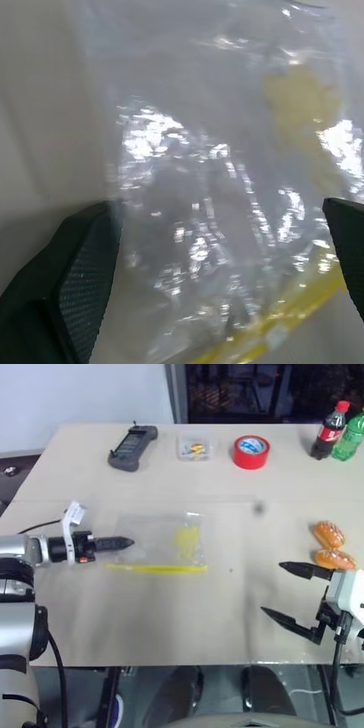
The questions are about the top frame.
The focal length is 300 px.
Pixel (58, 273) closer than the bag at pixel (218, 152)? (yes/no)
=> yes
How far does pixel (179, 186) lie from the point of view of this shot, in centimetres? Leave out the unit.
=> 11
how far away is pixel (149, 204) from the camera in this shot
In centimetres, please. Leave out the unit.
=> 10
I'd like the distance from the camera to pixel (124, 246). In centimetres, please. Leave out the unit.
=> 9
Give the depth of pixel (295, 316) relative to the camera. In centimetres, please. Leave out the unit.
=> 13
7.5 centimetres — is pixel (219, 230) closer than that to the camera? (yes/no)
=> no
